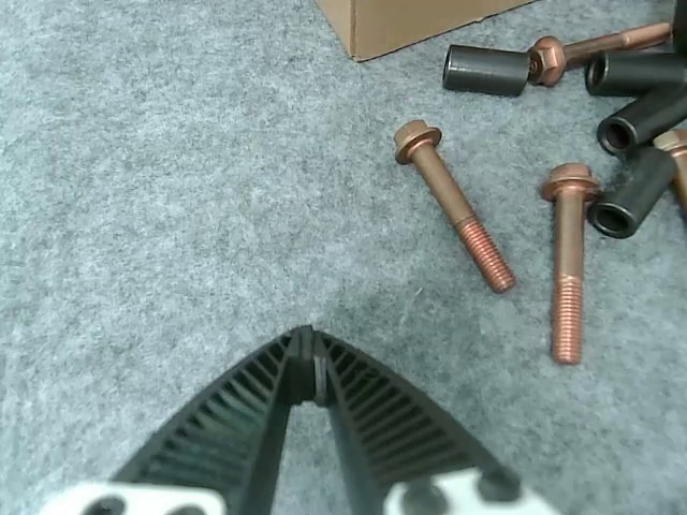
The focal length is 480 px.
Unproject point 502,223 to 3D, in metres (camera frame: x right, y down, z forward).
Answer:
(0.063, -0.013, 0.192)

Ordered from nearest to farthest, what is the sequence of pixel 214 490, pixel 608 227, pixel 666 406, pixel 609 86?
pixel 214 490 → pixel 666 406 → pixel 608 227 → pixel 609 86

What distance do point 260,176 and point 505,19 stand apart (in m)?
0.144

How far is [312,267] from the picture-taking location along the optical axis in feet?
0.607

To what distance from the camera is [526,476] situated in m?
0.155

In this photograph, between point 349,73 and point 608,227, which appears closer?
point 608,227

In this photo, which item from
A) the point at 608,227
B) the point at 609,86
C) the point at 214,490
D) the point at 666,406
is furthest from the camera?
the point at 609,86

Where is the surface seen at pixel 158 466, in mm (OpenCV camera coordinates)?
(-31, 35, 82)

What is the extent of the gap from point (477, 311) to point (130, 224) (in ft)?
0.455

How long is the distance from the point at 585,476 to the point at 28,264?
0.212 m

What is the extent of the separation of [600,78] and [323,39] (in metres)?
0.125

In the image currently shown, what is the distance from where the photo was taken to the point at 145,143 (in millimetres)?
210

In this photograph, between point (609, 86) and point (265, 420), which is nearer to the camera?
point (265, 420)

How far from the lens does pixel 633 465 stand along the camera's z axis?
156 millimetres

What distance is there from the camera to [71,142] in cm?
21.0

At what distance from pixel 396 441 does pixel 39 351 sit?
0.146 metres

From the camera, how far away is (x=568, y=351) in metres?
0.164

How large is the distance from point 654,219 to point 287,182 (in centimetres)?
14.7

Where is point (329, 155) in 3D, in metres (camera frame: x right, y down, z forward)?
(-0.006, -0.044, 0.206)

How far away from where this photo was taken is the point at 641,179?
18.0cm

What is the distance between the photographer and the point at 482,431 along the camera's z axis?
16.1cm

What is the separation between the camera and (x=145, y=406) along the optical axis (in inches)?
6.51
